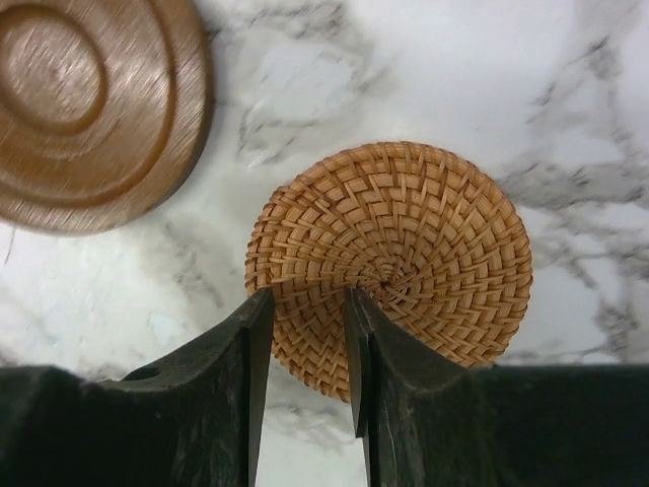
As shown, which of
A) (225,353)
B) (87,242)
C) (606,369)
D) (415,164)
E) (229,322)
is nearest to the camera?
(606,369)

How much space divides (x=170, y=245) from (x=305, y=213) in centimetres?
5.6

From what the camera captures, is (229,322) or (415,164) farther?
(415,164)

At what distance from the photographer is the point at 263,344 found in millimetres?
121

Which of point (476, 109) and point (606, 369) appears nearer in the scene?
point (606, 369)

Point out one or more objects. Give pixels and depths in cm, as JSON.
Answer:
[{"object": "ringed coaster", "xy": [91, 112], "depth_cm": 13.4}]

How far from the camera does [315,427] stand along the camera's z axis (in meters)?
0.179

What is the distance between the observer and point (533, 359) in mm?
164

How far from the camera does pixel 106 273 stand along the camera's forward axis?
0.160 m

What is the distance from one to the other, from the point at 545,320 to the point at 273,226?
11.4 centimetres

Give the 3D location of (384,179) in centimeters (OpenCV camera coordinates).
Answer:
(2.0, -2.3, 13.6)

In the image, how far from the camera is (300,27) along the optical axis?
13.0cm

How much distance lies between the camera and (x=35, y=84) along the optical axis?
133 millimetres

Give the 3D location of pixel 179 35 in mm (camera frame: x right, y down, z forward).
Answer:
(-46, -65, 123)

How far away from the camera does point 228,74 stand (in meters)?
0.135

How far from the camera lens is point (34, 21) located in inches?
4.97

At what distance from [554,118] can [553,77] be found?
0.043 ft

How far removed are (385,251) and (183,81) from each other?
88 mm
